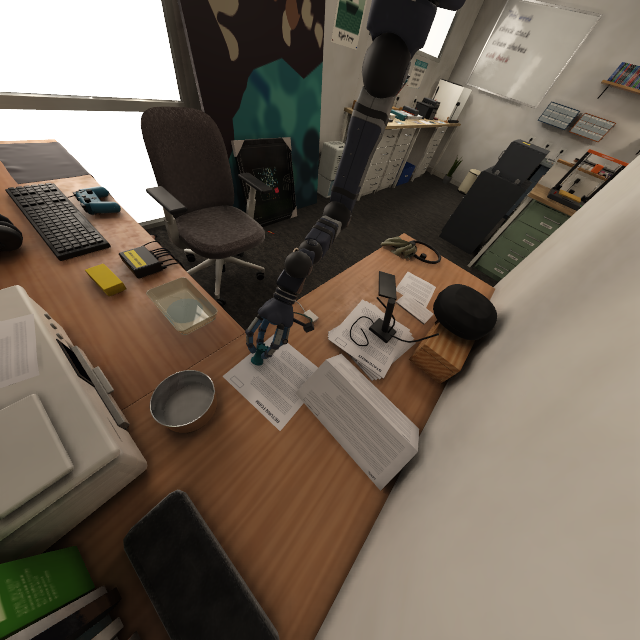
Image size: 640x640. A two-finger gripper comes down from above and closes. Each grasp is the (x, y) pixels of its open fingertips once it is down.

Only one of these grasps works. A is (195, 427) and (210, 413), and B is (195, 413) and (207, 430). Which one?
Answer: B

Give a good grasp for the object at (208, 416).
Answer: [[189, 414], [206, 432]]

